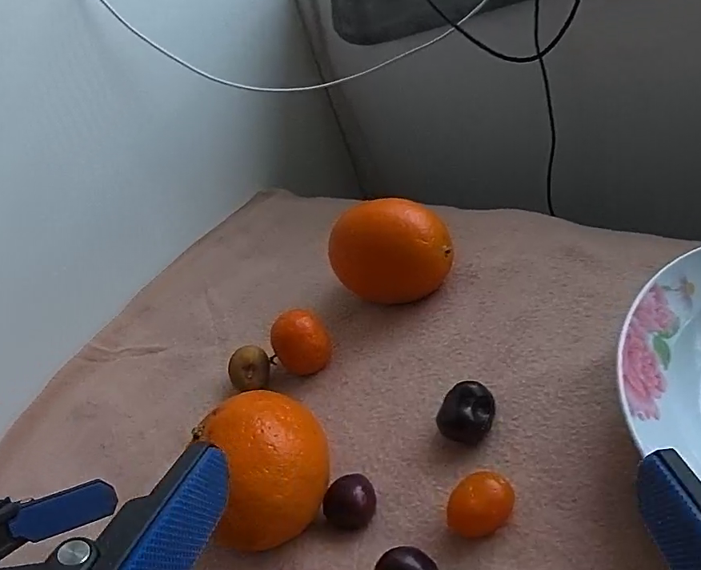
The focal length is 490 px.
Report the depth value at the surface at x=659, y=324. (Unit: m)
0.188 m

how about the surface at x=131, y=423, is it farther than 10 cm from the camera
yep

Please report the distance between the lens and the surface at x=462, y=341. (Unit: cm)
25.8 cm

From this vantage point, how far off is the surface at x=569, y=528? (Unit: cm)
16.0 cm

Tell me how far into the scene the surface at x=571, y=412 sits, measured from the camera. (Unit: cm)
19.9 cm

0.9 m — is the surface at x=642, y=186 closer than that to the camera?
yep

